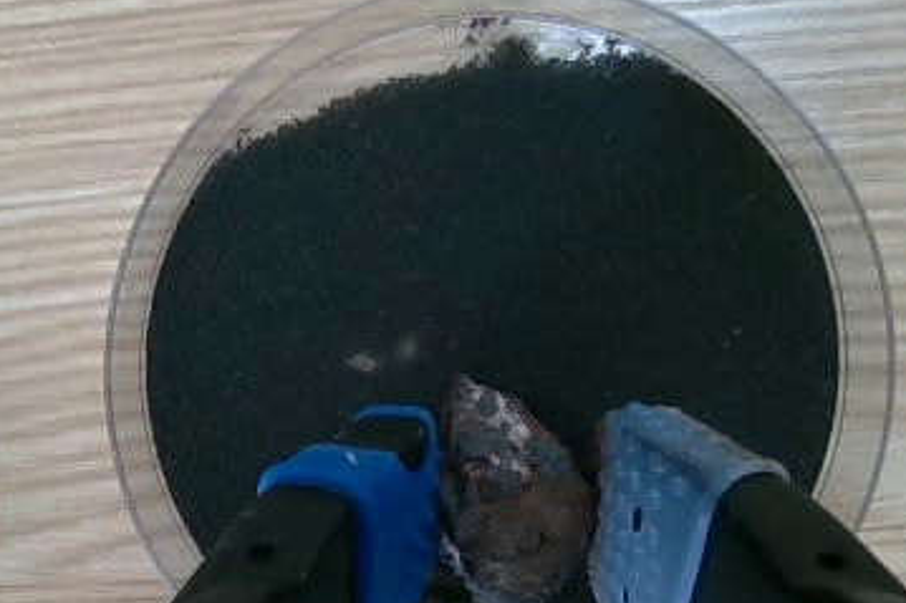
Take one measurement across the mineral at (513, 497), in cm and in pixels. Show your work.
Physical size: about 2.3 cm
Edges: (442, 497), (594, 497)
Size in the image = 594 - 442 = 152 px
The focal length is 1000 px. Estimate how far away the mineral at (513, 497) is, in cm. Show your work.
Depth = focal length * physical size / size in the image = 1000 * 2.3 / 152 = 15.1 cm
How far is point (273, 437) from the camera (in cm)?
12.7
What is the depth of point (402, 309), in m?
0.124
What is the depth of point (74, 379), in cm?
12.8
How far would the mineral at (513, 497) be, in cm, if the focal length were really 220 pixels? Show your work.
Depth = focal length * physical size / size in the image = 220 * 2.3 / 152 = 3.3 cm
